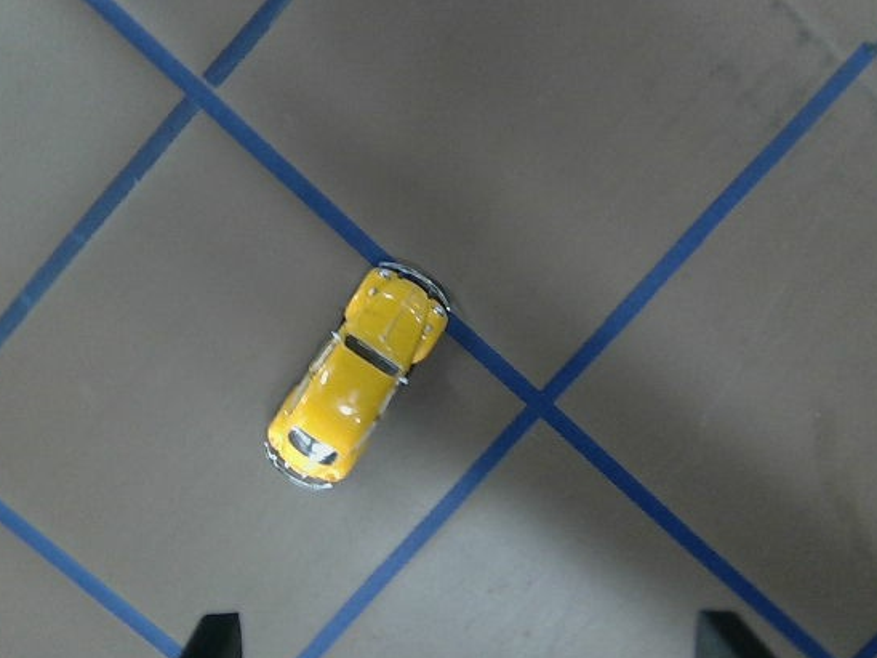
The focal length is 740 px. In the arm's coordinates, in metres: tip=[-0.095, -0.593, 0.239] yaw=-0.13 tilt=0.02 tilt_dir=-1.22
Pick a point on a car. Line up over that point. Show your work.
Car: pixel (399, 309)
Spot straight below the gripper: (435, 411)
Error right in the image ~ -0.019 m
Error up in the image ~ 0.057 m
Image right, in the arm's axes = (cos(yaw), sin(yaw)) = (cos(-0.13), sin(-0.13)) = (0.992, -0.130)
Image up, in the arm's axes = (-sin(yaw), cos(yaw)) = (0.130, 0.992)
Move = error right * image right + error up * image up = -0.019 * (0.992, -0.130) + 0.057 * (0.130, 0.992) = (-0.011, 0.059) m
New position = tip + move = (-0.095, -0.593) + (-0.011, 0.059) = (-0.106, -0.534) m
Distance to move = sqrt((-0.011)**2 + 0.059**2) = 0.060 m
Lined up to begin with (within 0.02 m)? 0.060 >= 0.02, so no
